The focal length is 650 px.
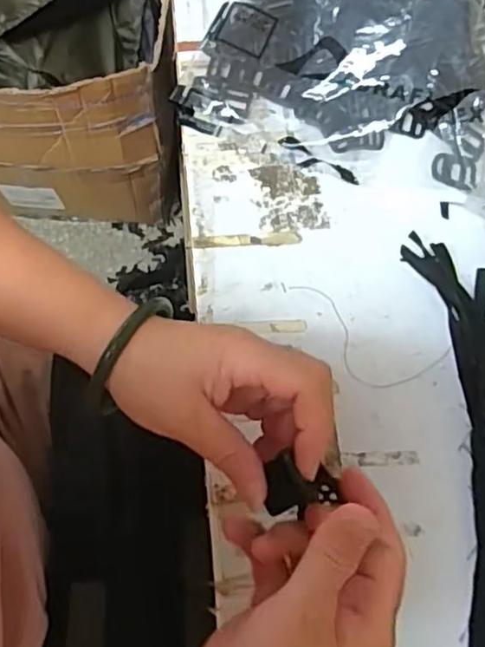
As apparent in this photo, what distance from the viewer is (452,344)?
1.642 ft

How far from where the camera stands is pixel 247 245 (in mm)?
508

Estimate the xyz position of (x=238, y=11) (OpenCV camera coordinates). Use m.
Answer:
(-0.003, -0.276, 0.528)

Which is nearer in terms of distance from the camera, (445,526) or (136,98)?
(445,526)

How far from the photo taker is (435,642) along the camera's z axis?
460 millimetres

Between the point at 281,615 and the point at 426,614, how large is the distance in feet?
0.600

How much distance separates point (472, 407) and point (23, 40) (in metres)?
0.762

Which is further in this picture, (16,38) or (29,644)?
(16,38)

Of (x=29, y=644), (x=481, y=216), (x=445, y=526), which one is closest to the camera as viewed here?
(x=29, y=644)

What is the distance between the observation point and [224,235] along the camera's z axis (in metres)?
0.509

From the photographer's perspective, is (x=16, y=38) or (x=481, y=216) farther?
(x=16, y=38)

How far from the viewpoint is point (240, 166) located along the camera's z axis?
52.2 centimetres

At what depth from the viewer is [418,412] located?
19.23 inches

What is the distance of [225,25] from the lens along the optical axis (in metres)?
0.526

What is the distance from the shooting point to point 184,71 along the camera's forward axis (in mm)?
540

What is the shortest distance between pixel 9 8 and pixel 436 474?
29.87 inches

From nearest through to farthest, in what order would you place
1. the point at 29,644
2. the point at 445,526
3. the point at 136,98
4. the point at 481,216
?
the point at 29,644
the point at 445,526
the point at 481,216
the point at 136,98

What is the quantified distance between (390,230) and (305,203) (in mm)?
70

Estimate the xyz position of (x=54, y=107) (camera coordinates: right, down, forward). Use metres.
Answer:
(-0.249, -0.288, 0.809)

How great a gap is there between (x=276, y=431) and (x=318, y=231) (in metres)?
0.196

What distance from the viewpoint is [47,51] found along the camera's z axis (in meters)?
0.886

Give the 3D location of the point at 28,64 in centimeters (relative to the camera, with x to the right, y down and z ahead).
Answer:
(-31.1, -37.6, 86.9)

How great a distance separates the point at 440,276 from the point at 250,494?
24.5 cm
